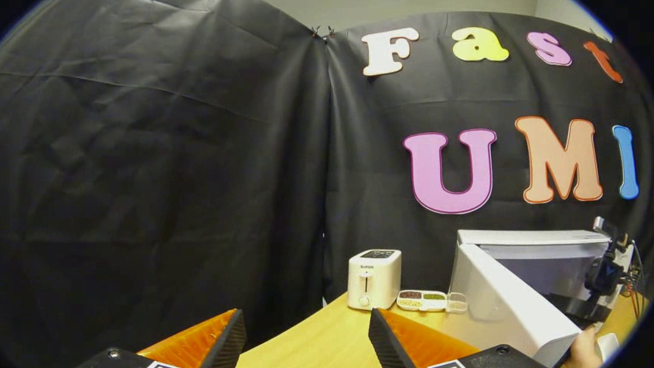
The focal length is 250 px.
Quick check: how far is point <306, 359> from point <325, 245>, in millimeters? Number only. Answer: 568
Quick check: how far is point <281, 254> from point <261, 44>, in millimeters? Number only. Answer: 802
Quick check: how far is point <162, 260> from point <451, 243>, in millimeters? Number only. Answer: 801
